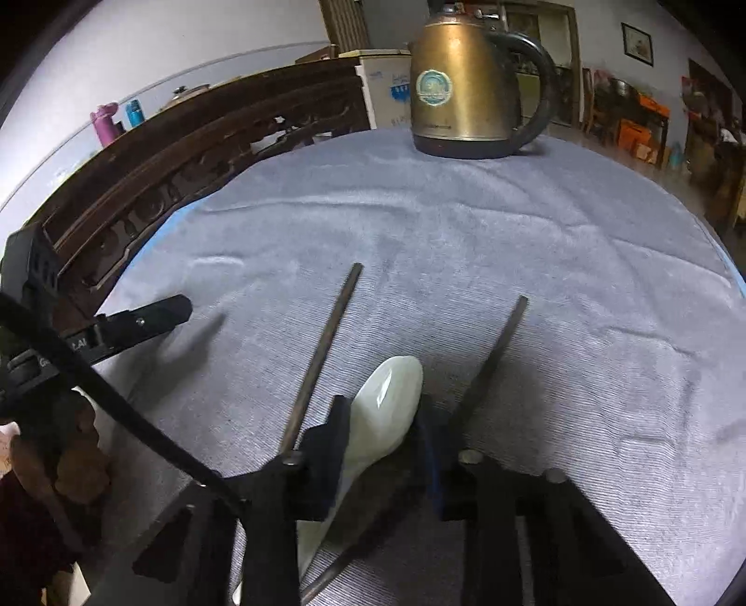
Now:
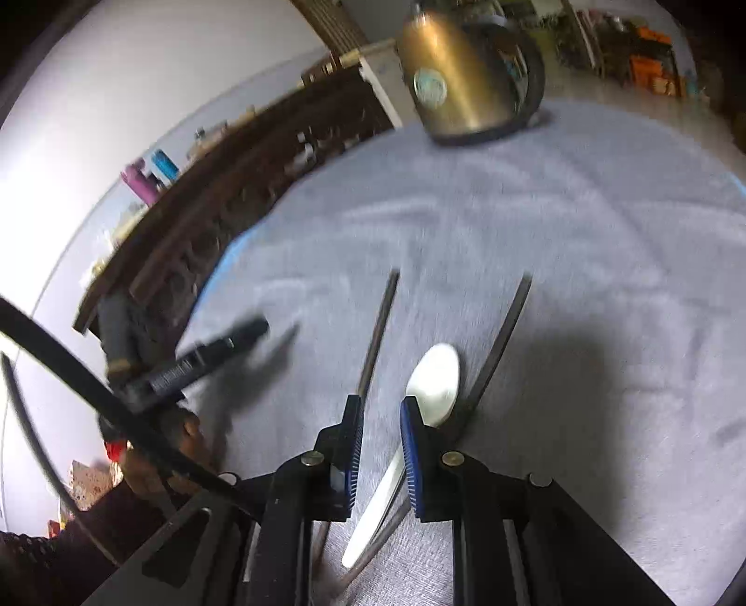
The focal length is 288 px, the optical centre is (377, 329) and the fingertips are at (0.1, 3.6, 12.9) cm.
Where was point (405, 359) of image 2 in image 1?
[361, 367]
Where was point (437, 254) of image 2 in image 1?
[412, 256]
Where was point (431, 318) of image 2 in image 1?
[399, 325]
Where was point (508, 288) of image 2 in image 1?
[496, 306]
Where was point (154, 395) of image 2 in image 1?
[40, 375]
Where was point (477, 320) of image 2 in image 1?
[457, 336]
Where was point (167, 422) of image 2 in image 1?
[58, 412]
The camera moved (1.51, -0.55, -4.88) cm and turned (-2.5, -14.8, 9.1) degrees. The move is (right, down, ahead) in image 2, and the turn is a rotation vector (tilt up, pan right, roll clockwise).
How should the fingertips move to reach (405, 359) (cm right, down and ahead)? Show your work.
In image 1: (361, 367)
Lens distortion: small
With the camera's turn undone = (361, 367) rotated by (2.5, 14.8, -9.1) degrees = (441, 351)
Shift in x = 441 − 405 = 36 px
Pixels from centre = 441 − 377 = 64 px
Depth = (focal length × move right − pixels from centre × move ahead) ÷ shift = (288 × 1.51 − 64 × (-4.88)) ÷ 36 = (434.88 − (-312.32)) ÷ 36 = 747.2 ÷ 36 = 20.8 cm
Right of the camera = (x − centre x) × depth ÷ focal length = (405 − 377) × 20.8 ÷ 288 = 2.0 cm
Down from the camera = (y − centre y) × depth ÷ focal length = (359 − 329) × 20.8 ÷ 288 = 2.2 cm
From the fingertips = (right, down, depth) − fingertips = (2.0, 2.2, 20.8) − (0.1, 3.6, 12.9) = (1.9, -1.4, 7.9) cm
Is that point where the fingertips would close? no
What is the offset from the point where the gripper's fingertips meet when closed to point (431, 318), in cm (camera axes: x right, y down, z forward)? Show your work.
In image 1: (399, 325)
Lens distortion: small
With the camera's turn undone = (399, 325) rotated by (2.5, 14.8, -9.1) degrees = (475, 302)
Shift in x = 475 − 431 = 44 px
Pixels from centre = 475 − 377 = 98 px
Depth = (focal length × move right − pixels from centre × move ahead) ÷ shift = (288 × 1.51 − 98 × (-4.88)) ÷ 44 = (434.88 − (-478.24)) ÷ 44 = 913.12 ÷ 44 = 20.8 cm
Right of the camera = (x − centre x) × depth ÷ focal length = (431 − 377) × 20.8 ÷ 288 = 3.9 cm
Down from the camera = (y − centre y) × depth ÷ focal length = (318 − 329) × 20.8 ÷ 288 = -0.8 cm
From the fingertips = (right, down, depth) − fingertips = (3.9, -0.8, 20.8) − (0.1, 3.6, 12.9) = (3.8, -4.4, 7.9) cm
Is that point where the fingertips would close? no
